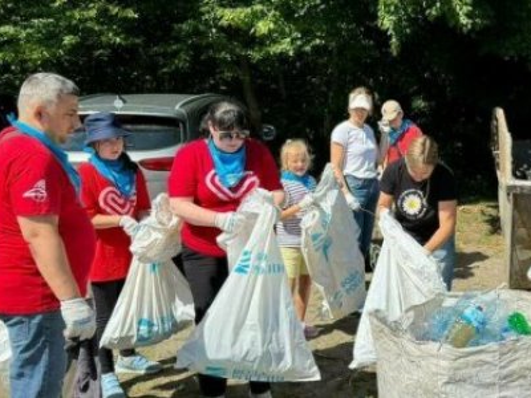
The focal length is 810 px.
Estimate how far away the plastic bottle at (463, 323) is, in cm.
338.9
